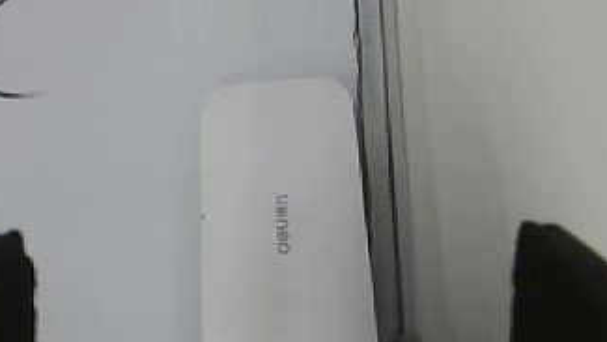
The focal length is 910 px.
Measured against the claw, the eraser at x=288, y=249 lies right.
Along where the gripper points, the separation between its tips and the eraser at x=288, y=249 is 7.5 inches.
